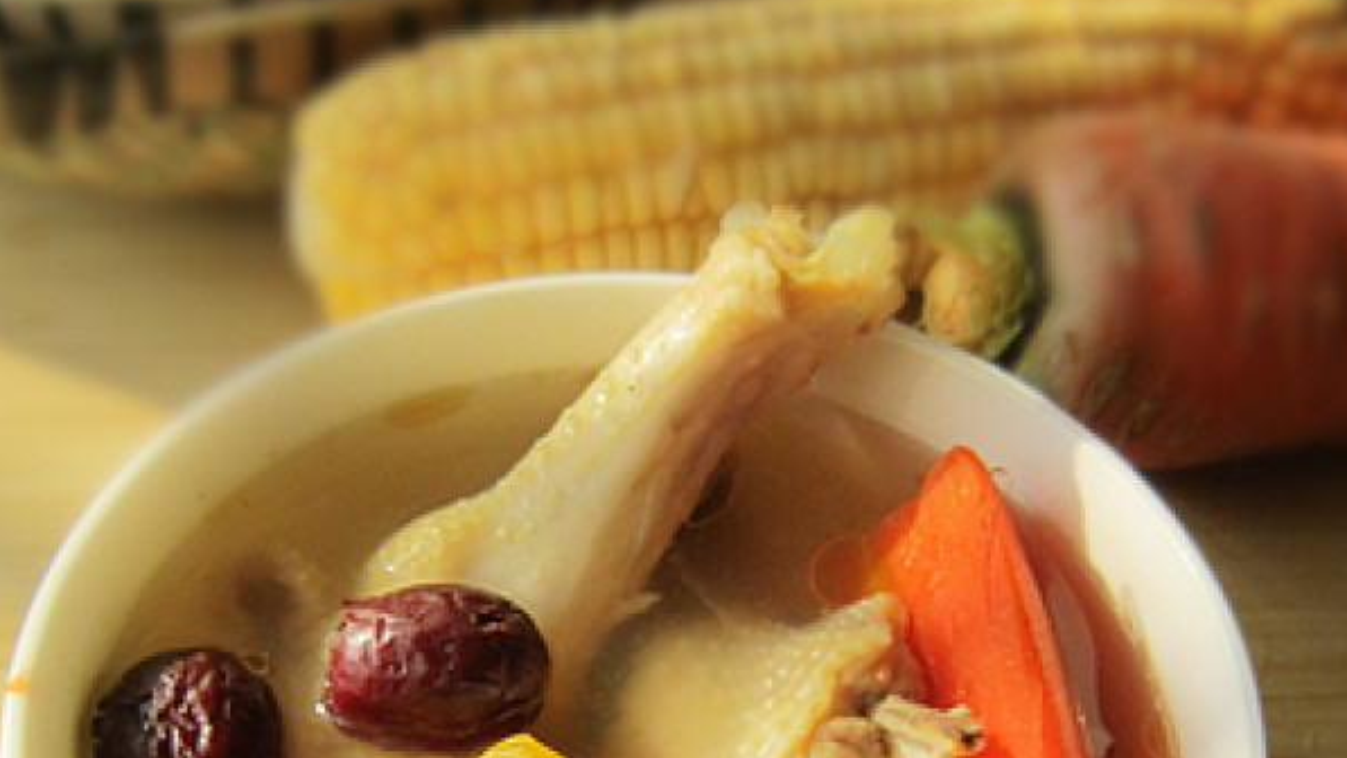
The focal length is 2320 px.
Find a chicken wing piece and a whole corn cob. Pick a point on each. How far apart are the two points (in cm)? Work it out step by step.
Chicken wing piece: at (655, 429), depth ~ 22.9 cm
Whole corn cob: at (779, 107), depth ~ 27.5 cm
Gap across the image ~ 4.4 cm
Depth gap = 27.5 - 22.9 = 4.6 cm
Distance = sqrt(gap across the image**2 + depth gap**2) = sqrt(4.4**2 + 4.6**2) = 6.4 cm
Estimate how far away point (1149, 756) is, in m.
0.22
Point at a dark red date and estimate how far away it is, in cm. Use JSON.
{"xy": [434, 668], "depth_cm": 22.4}
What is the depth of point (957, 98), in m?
0.29
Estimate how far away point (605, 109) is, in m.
0.28
